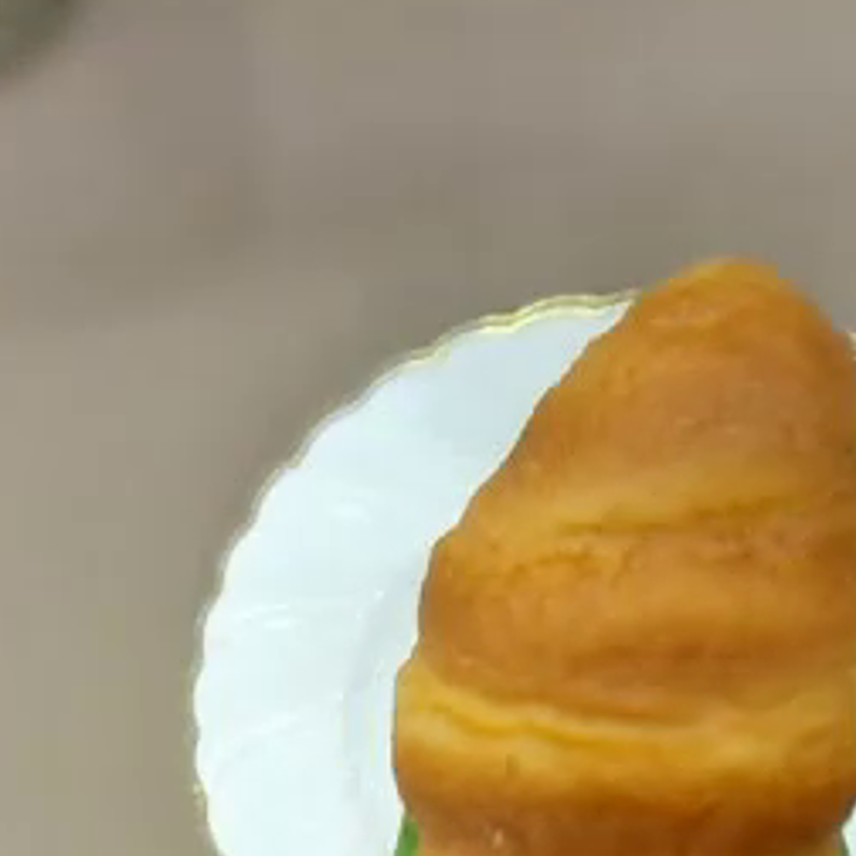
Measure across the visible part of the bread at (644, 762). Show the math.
Real span: about 4.4 cm
Edges: (399, 715), (853, 802)
Span in pixels = sqrt((853 - 399)^2 + (802 - 715)^2) = 462 px
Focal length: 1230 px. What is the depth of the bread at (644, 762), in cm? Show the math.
Depth = focal length * real span / span in pixels = 1230 * 4.4 / 462 = 11.7 cm
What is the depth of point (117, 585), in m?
0.304
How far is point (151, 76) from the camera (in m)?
0.271
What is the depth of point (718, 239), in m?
0.272
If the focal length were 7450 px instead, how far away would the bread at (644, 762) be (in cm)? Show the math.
Depth = focal length * real span / span in pixels = 7450 * 4.4 / 462 = 71.0 cm
